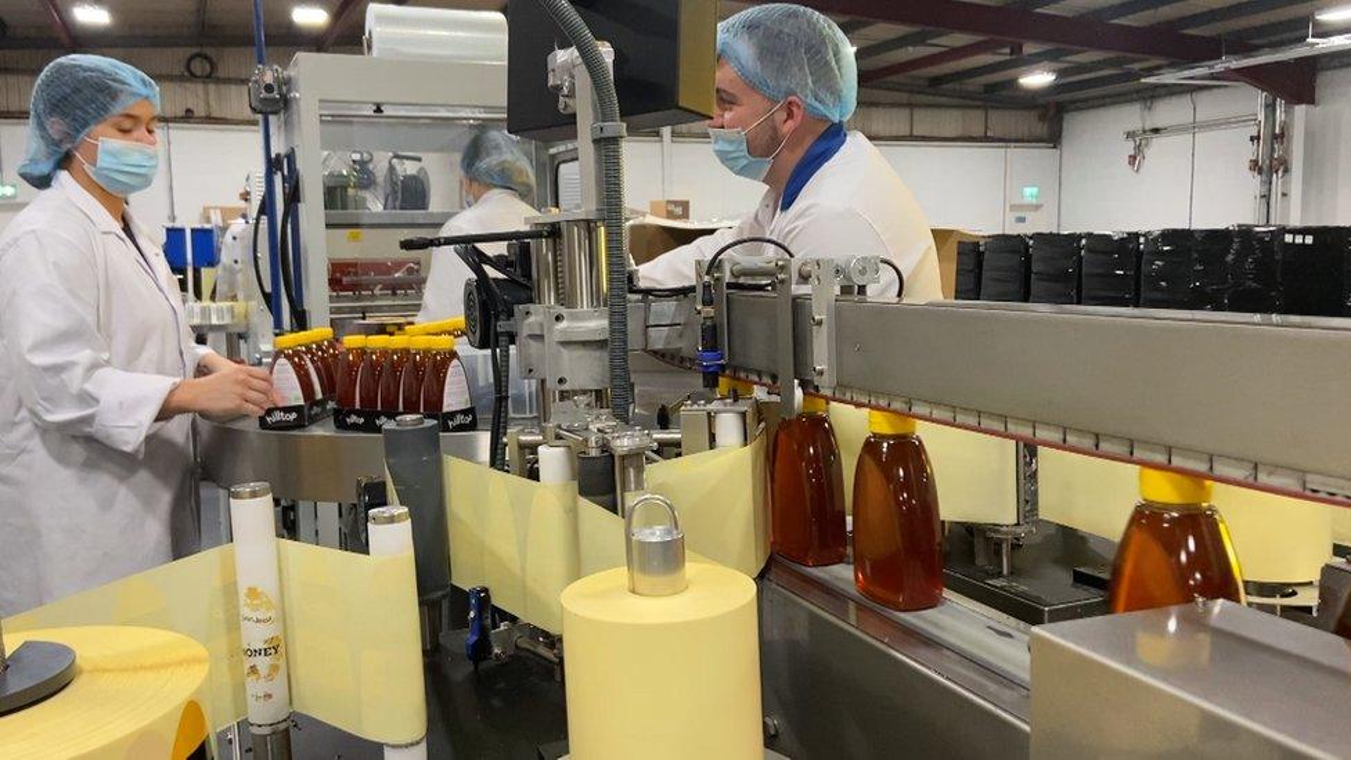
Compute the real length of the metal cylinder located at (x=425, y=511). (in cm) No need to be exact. About 22 centimeters, I think.
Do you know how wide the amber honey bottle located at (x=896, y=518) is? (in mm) That'd be about 75 millimeters.
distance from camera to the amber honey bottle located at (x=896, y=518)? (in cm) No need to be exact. It's roughly 127 centimeters from the lens.
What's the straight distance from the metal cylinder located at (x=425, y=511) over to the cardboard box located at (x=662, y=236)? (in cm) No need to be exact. That's roughly 194 centimeters.
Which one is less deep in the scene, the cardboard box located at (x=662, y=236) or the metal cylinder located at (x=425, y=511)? the metal cylinder
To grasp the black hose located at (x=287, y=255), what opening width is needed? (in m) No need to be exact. That'd be about 0.03 meters.
